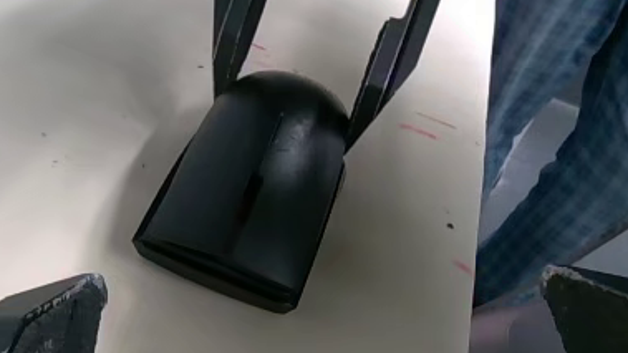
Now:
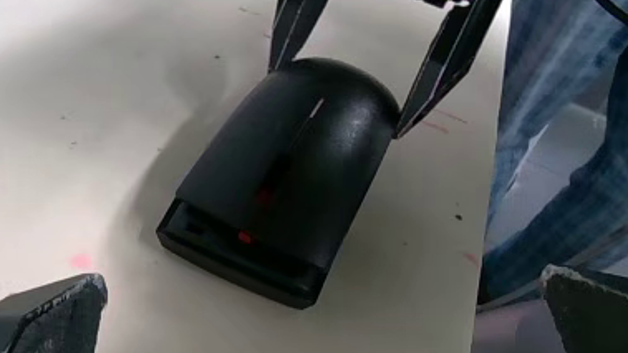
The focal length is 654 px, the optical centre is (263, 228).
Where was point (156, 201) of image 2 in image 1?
[130, 211]
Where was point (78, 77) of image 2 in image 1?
[54, 89]
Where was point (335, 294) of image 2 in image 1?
[317, 299]
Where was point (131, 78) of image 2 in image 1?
[108, 89]
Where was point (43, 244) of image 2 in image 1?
[20, 261]
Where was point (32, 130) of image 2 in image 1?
[7, 144]
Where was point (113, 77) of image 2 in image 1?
[90, 88]
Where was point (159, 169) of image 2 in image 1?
[138, 181]
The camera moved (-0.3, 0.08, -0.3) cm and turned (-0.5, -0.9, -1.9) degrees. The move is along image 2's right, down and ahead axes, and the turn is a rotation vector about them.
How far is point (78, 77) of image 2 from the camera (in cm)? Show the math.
Same point in image 1: (54, 89)
Lens distortion: small
With the camera's turn undone = (54, 89) rotated by (0.5, 0.9, 1.9) degrees = (70, 77)
Shift in x = 70 − 78 = -8 px, too small to triangulate
Depth by eye ≈ 28.1 cm
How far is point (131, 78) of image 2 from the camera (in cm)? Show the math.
Same point in image 1: (108, 89)
Lens distortion: small
With the camera's turn undone = (108, 89) rotated by (0.5, 0.9, 1.9) degrees = (123, 79)
Shift in x = 123 − 131 = -8 px, too small to triangulate
Depth by eye ≈ 29.1 cm
